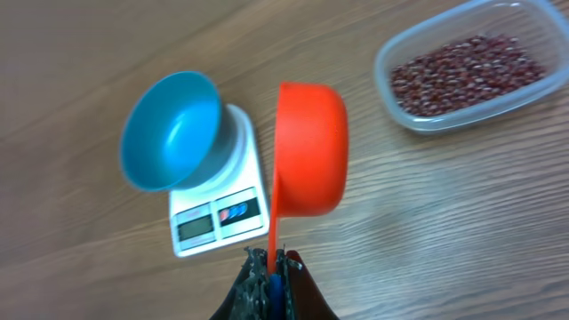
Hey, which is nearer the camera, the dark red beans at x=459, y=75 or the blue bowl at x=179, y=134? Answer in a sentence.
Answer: The dark red beans are closer.
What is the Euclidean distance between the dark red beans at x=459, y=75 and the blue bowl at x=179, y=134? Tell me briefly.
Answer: Close to 37.8 centimeters.
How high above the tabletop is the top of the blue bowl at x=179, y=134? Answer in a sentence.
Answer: It reaches 10.4 centimeters.
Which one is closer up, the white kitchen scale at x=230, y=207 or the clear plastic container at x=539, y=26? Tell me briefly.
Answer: The clear plastic container, I think.
